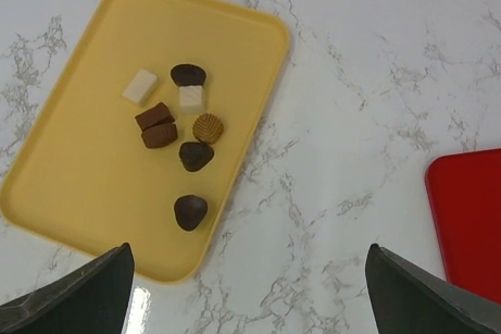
Question: If the image is split into two equal columns numbered 0 and 1 from the left, which holds the yellow tray at <59, 187>, column 1 or column 0? Format: JSON
Answer: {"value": "column 0"}

Question: Would taping a card over the left half of the image leave the yellow tray at <59, 187> mostly uncovered? Format: JSON
Answer: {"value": "no"}

